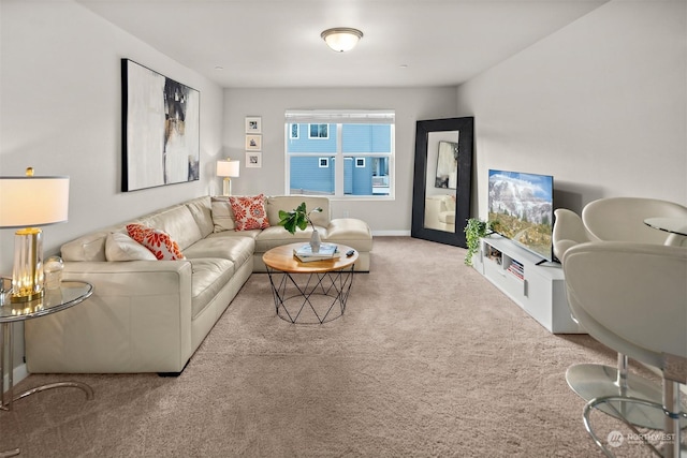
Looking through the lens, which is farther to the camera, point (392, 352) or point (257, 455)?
point (392, 352)

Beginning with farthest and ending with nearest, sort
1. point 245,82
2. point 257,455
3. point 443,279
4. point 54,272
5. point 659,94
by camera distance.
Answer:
point 245,82 → point 443,279 → point 659,94 → point 54,272 → point 257,455

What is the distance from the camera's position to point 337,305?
3729 millimetres

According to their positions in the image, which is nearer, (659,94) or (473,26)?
(659,94)

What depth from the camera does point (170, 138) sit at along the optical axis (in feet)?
15.3

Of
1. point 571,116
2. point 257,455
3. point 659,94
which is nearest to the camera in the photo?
point 257,455

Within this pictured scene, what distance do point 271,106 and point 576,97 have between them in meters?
4.72

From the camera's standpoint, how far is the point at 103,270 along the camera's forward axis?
246 centimetres

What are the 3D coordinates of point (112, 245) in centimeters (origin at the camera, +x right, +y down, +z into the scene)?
(-144, 10, 268)

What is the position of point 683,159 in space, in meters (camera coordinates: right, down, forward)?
(2.01, -0.41, 2.54)

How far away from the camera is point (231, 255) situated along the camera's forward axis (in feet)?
12.7

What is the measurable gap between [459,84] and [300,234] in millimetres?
3732

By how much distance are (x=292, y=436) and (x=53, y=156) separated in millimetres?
2394

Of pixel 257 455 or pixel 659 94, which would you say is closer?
pixel 257 455

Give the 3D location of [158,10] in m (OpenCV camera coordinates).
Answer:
(-1.42, -1.68, 3.29)

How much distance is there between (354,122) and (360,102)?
0.33 metres

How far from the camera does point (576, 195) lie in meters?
3.62

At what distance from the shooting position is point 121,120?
371 centimetres

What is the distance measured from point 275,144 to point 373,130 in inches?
64.7

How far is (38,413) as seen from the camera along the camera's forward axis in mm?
2084

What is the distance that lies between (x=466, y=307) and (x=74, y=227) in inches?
123

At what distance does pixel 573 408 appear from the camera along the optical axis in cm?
213

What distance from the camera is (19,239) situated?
2057 millimetres
